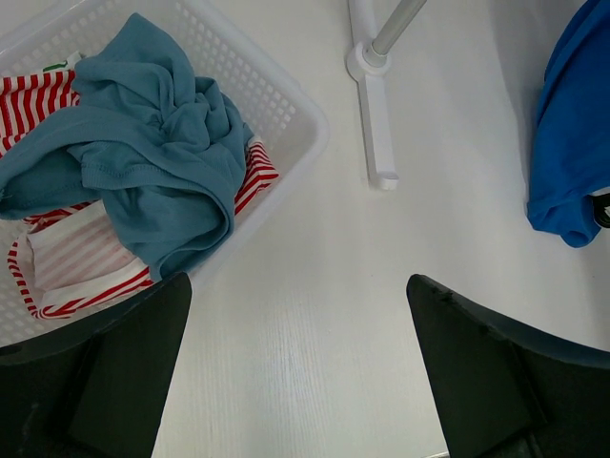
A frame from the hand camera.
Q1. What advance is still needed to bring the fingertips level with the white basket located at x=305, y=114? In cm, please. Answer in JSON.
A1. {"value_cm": 25.8}

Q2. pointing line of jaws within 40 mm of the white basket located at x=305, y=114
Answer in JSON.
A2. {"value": false}

